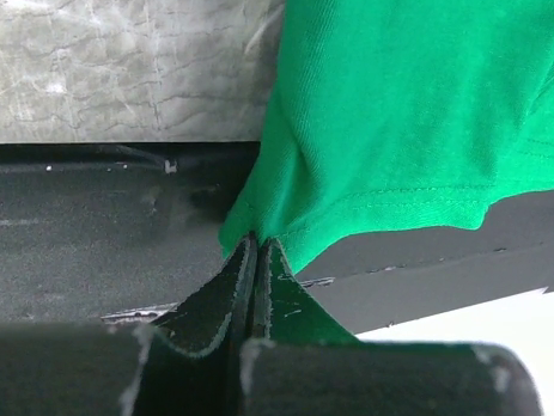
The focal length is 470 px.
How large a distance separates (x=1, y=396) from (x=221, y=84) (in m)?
0.110

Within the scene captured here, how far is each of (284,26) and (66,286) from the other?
10.7 cm

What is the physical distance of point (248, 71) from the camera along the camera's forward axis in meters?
0.131

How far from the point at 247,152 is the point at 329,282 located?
0.087 m

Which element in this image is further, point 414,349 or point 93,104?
point 93,104

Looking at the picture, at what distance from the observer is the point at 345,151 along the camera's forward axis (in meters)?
0.141

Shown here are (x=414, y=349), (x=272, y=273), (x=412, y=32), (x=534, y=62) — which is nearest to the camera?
(x=414, y=349)

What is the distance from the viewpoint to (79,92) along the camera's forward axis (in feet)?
0.382

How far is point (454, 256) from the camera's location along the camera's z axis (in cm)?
24.6

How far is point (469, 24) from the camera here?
13.8 cm

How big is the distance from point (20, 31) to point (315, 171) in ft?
0.268

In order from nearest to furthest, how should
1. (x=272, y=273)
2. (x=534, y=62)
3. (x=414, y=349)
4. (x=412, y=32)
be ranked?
(x=414, y=349) < (x=272, y=273) < (x=412, y=32) < (x=534, y=62)

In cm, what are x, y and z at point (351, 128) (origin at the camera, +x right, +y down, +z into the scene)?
(2.2, -2.4, 13.8)

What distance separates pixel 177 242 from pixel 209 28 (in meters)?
0.073

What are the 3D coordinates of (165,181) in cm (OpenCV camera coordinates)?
(-3.4, -0.8, 14.4)

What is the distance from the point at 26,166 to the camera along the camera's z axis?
124 millimetres

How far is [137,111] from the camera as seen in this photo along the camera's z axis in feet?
0.414

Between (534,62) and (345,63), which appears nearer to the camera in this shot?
(345,63)

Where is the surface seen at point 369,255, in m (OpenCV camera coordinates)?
(0.041, 0.021, 0.210)

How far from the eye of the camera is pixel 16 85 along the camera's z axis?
11.0cm

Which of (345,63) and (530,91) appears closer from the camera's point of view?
(345,63)

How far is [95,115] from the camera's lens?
12.2 centimetres
